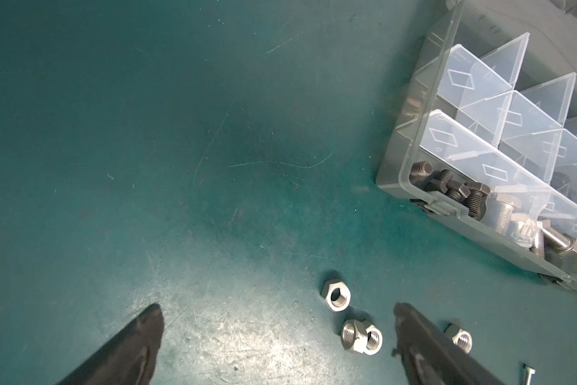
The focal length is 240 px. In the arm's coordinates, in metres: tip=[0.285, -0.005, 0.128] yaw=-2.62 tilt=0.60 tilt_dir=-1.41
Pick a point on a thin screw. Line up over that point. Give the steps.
Thin screw: at (529, 371)
Spot straight below the gripper: (243, 260)
Gap right in the image ≈ 0.335 m
Gap up in the image ≈ -0.137 m
Image right, in the arm's axes = (cos(yaw), sin(yaw)) = (cos(-2.62), sin(-2.62)) = (-0.867, -0.498)
Image up, in the arm's axes = (-sin(yaw), cos(yaw)) = (0.498, -0.867)
Move = gap right × image right + gap up × image up = 0.335 × (-0.867, -0.498) + (-0.137) × (0.498, -0.867) = (-0.359, -0.048) m
New position = tip + move = (0.285, -0.005) + (-0.359, -0.048) = (-0.074, -0.053) m
Length of the move = √((-0.359)² + (-0.048)²) = 0.362 m
Lined up before the move (within 0.02 m)? 0.362 ≥ 0.02, so no
